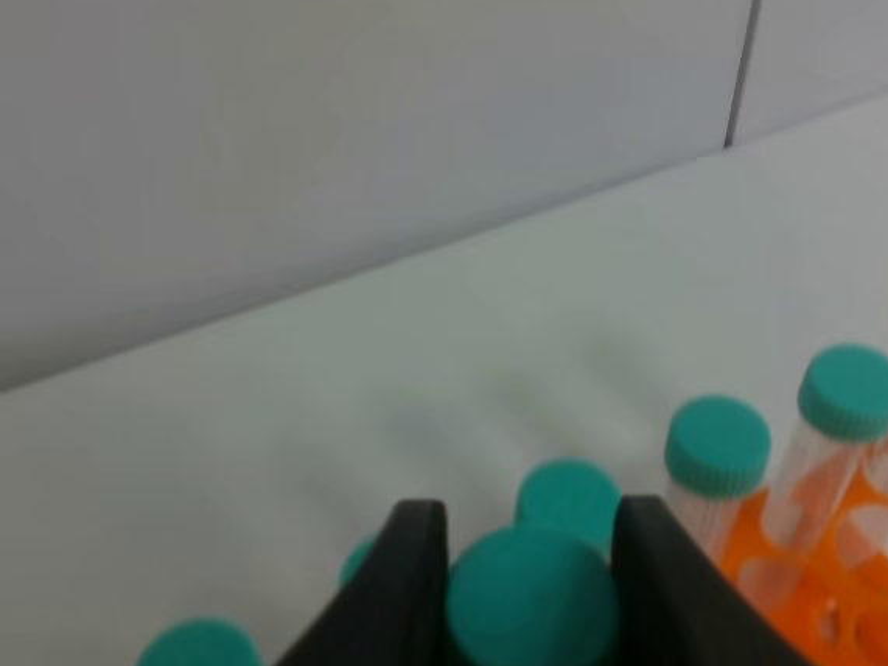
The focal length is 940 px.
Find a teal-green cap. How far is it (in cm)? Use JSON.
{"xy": [851, 392], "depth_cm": 19.4}
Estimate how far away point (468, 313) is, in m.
0.362
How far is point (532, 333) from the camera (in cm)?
35.6
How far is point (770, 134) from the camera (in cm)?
44.7
